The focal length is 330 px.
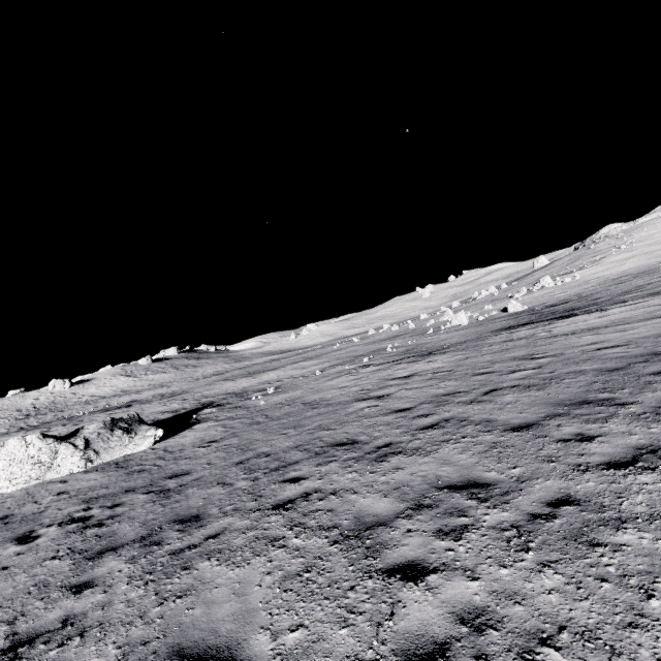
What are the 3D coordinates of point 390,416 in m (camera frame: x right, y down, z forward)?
(1.90, 2.72, 10.41)

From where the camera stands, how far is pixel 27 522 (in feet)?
33.7

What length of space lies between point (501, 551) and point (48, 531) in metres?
11.3

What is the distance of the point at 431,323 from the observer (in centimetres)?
4816

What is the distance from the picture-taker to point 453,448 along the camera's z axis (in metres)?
6.95

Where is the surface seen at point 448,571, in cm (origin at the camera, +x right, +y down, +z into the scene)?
(139, 284, 390)

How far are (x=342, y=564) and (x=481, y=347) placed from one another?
16285mm

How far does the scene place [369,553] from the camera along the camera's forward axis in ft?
15.0

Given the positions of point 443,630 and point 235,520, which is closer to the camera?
point 443,630

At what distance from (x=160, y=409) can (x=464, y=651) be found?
3224 centimetres

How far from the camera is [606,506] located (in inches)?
165

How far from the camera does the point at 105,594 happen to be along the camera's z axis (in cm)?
539

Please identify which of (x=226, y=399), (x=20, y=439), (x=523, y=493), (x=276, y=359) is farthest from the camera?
(x=276, y=359)

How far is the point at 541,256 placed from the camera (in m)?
78.0

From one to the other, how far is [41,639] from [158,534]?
2.30m

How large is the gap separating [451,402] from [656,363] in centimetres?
518

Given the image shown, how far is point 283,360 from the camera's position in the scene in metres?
51.9

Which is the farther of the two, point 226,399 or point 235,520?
point 226,399

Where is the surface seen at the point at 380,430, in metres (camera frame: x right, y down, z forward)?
(1.43, 2.84, 9.43)

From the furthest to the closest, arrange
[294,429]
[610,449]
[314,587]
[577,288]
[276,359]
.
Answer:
[276,359]
[577,288]
[294,429]
[610,449]
[314,587]

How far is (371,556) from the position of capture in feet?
14.8

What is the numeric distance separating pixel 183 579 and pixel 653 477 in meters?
6.97
